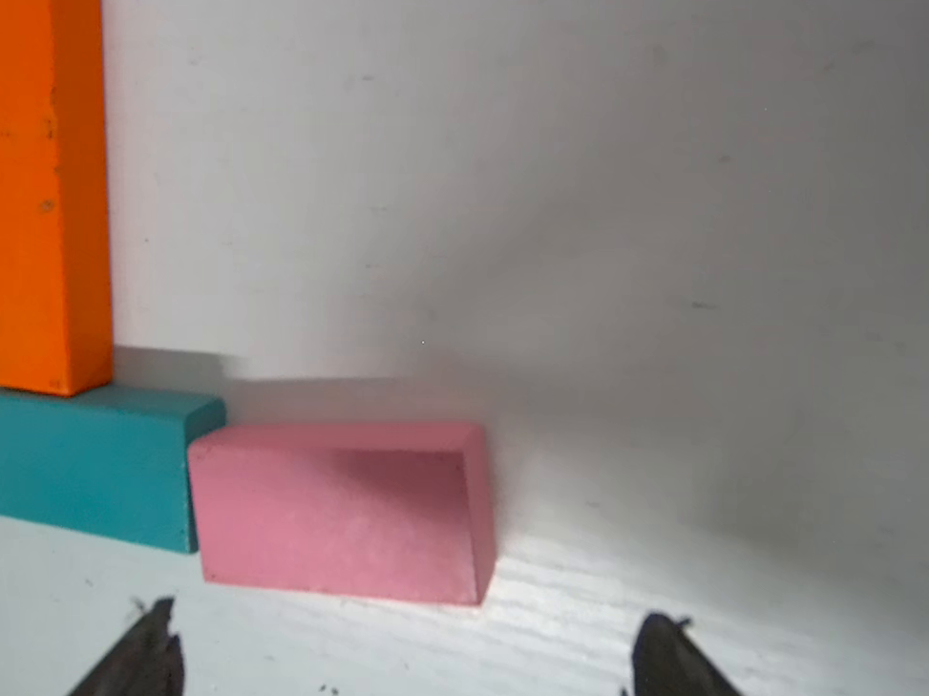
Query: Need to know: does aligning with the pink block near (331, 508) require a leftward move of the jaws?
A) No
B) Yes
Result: B
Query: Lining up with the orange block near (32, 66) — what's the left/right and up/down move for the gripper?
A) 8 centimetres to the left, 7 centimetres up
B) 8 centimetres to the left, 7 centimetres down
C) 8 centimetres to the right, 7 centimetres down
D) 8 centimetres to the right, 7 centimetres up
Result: A
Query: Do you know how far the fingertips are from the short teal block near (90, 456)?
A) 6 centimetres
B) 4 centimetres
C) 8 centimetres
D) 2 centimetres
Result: C
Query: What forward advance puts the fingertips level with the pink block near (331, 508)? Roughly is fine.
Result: 3 centimetres.
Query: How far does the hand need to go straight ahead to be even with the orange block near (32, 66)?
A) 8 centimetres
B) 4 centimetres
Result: A
